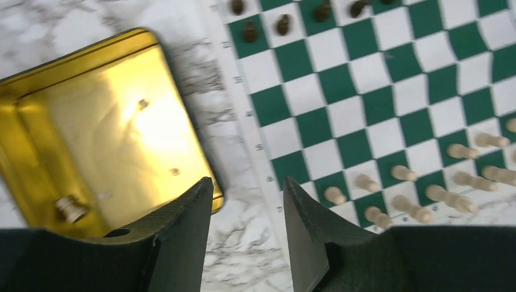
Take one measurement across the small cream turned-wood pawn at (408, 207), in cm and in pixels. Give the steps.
Actual size ≈ 4.5 cm
Edge pixels: (393, 199), (431, 220)
Size in the image = sqrt((431 - 393)^2 + (220 - 199)^2) = 43 px
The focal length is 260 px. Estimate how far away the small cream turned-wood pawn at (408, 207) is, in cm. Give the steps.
Depth = focal length * actual size / size in the image = 260 * 4.5 / 43 = 27.2 cm
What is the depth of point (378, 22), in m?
0.274
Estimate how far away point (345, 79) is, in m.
0.279
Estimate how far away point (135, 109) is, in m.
0.268
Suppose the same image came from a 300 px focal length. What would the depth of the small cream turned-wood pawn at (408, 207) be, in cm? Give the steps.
Depth = focal length * actual size / size in the image = 300 * 4.5 / 43 = 31.4 cm
